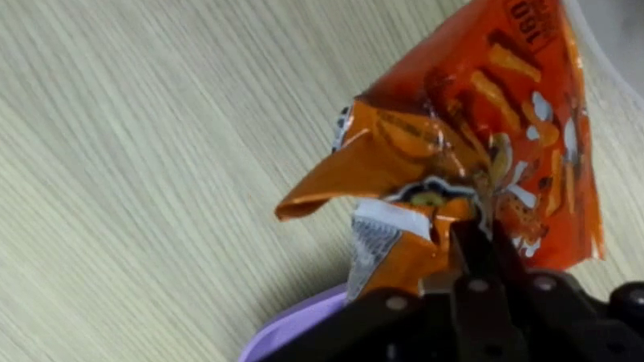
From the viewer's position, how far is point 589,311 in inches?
4.19

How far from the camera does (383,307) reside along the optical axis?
116 millimetres

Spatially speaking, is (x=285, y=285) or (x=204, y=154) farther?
(x=285, y=285)

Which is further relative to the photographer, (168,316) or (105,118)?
(168,316)

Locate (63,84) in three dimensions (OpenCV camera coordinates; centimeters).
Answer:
(-12.7, -4.8, 30.3)

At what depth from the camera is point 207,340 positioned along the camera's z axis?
0.36m

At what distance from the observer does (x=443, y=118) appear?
0.501 feet

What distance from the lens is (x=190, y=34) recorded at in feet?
0.93

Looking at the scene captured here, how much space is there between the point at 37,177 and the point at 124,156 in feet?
0.17

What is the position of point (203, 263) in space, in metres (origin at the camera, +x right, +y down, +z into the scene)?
(-0.067, 0.048, 0.340)

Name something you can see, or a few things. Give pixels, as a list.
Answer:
- bag (550, 147)

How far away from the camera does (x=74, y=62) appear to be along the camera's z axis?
0.977ft

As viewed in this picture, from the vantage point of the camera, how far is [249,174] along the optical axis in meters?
0.31

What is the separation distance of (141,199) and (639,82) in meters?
0.25

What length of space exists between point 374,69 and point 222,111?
0.259 ft

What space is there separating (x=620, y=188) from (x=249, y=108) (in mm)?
193

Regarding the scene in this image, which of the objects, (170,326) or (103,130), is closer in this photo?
(103,130)

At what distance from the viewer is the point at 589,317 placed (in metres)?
0.10
